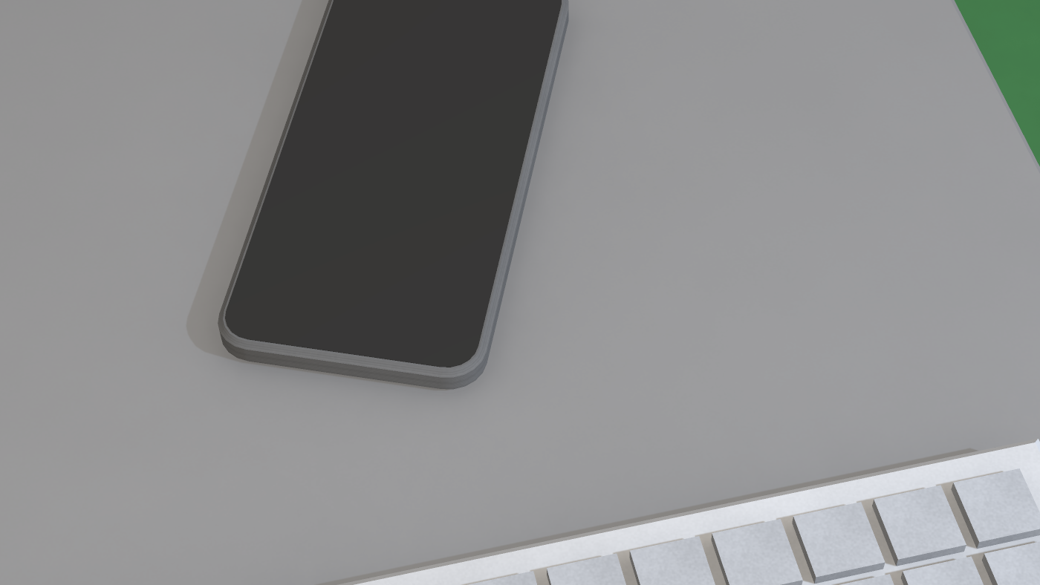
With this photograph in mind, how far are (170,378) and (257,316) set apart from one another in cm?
2.6

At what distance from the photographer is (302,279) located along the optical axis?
1.594 feet

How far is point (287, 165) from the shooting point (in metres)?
0.509

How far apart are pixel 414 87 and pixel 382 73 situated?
1.1cm

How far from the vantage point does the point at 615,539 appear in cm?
43.2

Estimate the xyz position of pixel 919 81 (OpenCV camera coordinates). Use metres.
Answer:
(0.112, -0.059, 0.536)

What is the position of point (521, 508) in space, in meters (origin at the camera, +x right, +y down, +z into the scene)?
(0.000, 0.051, 0.454)

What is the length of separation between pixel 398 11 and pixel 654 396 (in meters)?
0.144

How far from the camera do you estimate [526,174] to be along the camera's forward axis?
50.8 centimetres

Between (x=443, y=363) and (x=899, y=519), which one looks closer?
(x=899, y=519)

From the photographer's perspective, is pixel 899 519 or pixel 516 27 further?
pixel 516 27

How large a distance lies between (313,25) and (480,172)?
0.266ft

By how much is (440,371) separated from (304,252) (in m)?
0.052

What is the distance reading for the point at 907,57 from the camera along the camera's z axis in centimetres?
54.2

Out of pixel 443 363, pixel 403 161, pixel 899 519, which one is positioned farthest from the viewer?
pixel 403 161

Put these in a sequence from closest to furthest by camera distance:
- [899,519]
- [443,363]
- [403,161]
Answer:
[899,519] → [443,363] → [403,161]

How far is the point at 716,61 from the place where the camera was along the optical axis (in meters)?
0.542

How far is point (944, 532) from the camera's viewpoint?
428 mm

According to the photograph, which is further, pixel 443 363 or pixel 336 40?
pixel 336 40

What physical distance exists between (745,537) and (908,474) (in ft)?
0.142

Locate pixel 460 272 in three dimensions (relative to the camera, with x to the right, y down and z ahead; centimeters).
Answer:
(-1.5, -0.5, 48.6)

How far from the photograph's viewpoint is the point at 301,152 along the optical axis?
0.512 m

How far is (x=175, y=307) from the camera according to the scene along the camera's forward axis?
491 millimetres
